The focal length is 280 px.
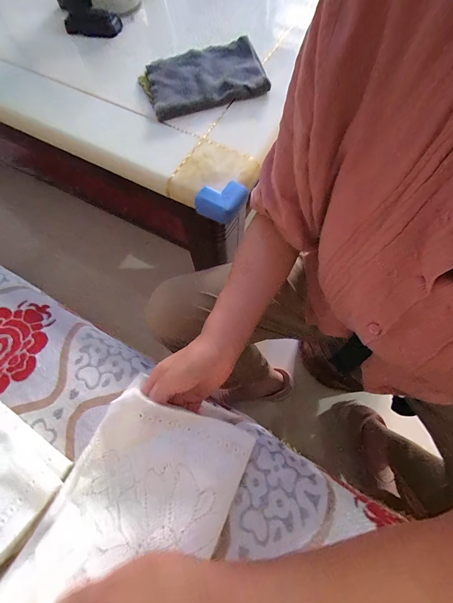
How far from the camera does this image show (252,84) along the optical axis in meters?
0.493

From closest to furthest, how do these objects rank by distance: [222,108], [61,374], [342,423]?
[61,374], [222,108], [342,423]

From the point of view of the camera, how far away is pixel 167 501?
31.9 centimetres

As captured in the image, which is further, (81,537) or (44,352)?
(44,352)

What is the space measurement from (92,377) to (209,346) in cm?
19.8

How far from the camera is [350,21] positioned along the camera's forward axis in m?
0.171

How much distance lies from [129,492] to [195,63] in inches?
27.09

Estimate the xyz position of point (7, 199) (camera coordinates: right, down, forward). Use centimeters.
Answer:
(-88.6, -41.4, 113.9)

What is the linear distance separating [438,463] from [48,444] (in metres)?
0.679

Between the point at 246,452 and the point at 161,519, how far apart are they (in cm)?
11.8

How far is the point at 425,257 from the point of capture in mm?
206

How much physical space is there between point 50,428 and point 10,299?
0.232 m

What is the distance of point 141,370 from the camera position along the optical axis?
1.405 ft

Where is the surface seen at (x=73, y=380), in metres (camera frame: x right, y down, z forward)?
(-0.222, 0.114, 0.406)

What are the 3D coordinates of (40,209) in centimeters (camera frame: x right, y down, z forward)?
(-81.4, -40.1, 122.8)

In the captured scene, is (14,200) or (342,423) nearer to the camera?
(342,423)

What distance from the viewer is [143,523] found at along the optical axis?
0.315 meters

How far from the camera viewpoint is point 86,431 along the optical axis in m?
0.374

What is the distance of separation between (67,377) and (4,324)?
5.74 inches

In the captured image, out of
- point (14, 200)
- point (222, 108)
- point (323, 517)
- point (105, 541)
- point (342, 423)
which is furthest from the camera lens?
point (14, 200)

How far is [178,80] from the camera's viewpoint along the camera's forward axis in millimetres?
498

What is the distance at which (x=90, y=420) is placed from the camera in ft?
1.247

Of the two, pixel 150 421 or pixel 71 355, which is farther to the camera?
pixel 71 355
